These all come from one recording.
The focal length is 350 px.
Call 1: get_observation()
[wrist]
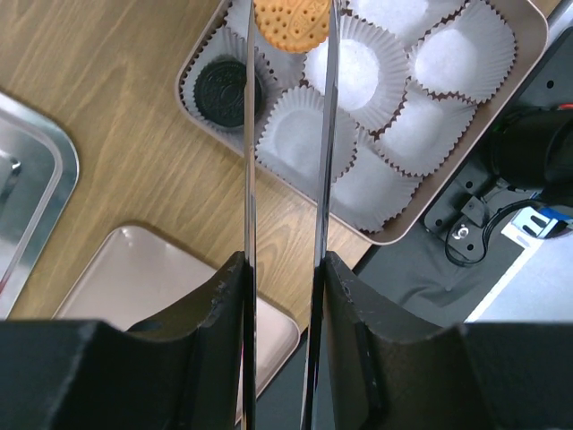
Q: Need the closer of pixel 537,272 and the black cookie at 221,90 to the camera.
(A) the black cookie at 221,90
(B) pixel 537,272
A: A
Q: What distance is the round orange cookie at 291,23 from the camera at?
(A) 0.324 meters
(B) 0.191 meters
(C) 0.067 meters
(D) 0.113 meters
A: B
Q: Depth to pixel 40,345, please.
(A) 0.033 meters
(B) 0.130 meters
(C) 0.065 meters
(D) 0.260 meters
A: A
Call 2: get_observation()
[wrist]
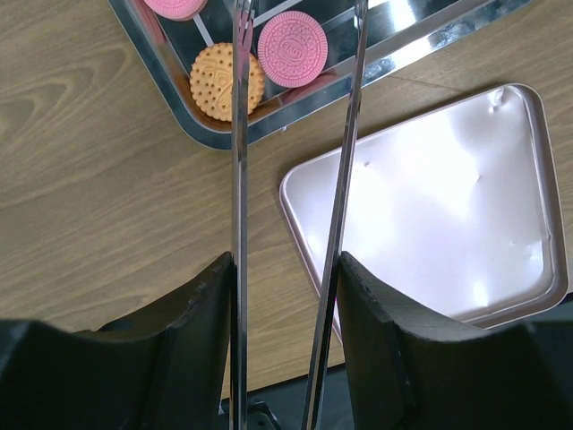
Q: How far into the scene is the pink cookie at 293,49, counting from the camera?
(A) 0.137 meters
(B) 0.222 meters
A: B
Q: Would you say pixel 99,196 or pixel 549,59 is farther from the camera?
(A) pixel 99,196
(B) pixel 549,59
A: A
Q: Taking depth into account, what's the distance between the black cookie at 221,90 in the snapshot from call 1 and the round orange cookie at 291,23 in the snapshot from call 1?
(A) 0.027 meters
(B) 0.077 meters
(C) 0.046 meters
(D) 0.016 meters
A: B
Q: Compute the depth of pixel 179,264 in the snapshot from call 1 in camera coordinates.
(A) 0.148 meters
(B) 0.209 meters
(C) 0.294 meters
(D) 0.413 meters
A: C
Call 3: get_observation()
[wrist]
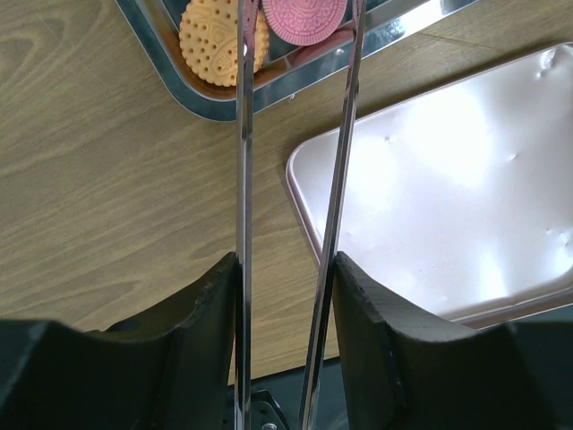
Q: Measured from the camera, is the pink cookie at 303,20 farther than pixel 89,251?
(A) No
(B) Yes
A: A
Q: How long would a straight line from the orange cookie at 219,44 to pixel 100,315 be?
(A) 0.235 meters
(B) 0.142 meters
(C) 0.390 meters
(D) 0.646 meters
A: A
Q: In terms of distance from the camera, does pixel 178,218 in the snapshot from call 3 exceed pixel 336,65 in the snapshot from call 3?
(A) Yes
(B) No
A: A
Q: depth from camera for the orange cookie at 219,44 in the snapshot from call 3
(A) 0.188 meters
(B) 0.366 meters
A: A
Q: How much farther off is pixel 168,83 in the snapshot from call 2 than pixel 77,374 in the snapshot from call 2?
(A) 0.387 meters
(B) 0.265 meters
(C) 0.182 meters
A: C
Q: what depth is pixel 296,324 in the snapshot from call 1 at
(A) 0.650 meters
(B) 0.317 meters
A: B
